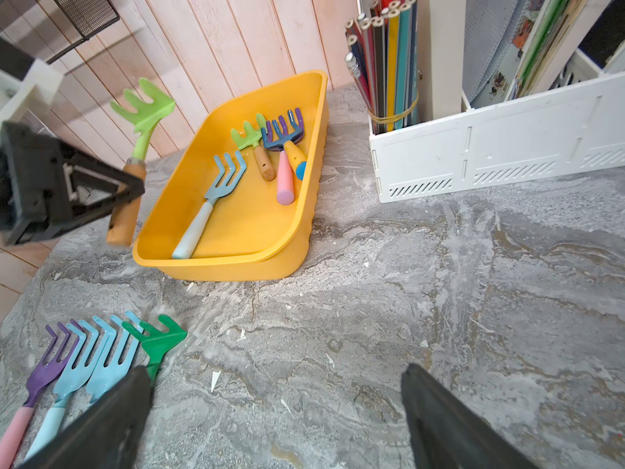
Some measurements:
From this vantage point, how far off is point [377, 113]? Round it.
The depth is 25 centimetres.
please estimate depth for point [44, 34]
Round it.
45 centimetres from the camera.
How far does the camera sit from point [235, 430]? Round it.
Roughly 24 centimetres from the viewpoint.
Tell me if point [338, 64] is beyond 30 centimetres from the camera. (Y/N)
Y
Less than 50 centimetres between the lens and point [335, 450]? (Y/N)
Y
